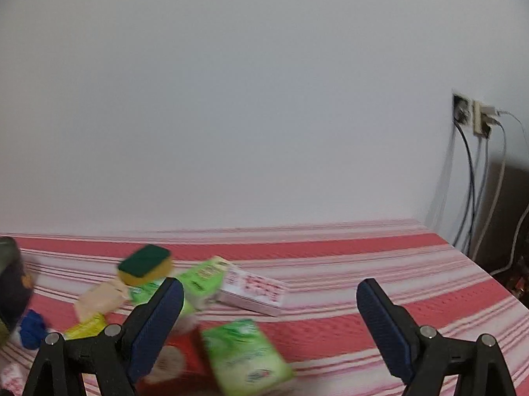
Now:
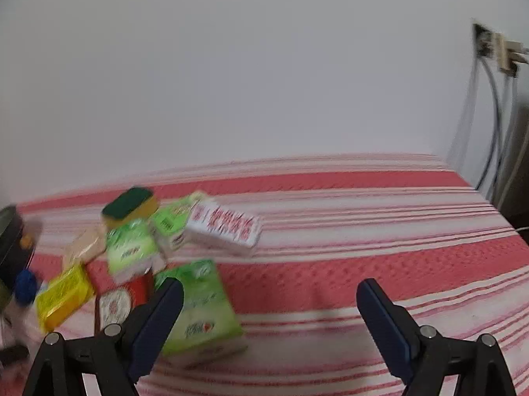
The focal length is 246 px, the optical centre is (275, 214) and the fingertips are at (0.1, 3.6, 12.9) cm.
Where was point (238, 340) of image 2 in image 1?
[289, 383]
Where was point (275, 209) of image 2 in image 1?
[292, 274]
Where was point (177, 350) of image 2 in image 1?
out of view
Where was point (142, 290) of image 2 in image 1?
[190, 348]
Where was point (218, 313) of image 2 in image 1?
[272, 363]
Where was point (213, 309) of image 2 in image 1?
[266, 360]
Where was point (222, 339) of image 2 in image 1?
[279, 384]
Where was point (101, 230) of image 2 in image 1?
[119, 284]
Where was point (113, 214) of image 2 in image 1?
[132, 271]
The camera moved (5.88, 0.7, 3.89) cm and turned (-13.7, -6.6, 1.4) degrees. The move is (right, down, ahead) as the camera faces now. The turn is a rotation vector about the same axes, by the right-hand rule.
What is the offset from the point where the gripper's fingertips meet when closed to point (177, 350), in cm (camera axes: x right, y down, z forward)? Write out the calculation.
Match in image 1: out of view, so can't triangulate
Depth ≈ 13.5 cm
Right of the camera ≈ -6.4 cm
Down from the camera ≈ 9.0 cm
Offset = (right, down, depth) − fingertips = (-6.4, 9.0, 13.5) − (0.1, 3.6, 12.9) = (-6.5, 5.4, 0.6) cm
Would the fingertips close on that exact spot? no
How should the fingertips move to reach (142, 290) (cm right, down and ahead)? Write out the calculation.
Match in image 1: (190, 348)
Lens distortion: too large to triangulate
Depth ≈ 17.7 cm
Right of the camera ≈ -11.1 cm
Down from the camera ≈ 6.4 cm
Offset = (right, down, depth) − fingertips = (-11.1, 6.4, 17.7) − (0.1, 3.6, 12.9) = (-11.2, 2.8, 4.8) cm
Would the fingertips close on that exact spot? no
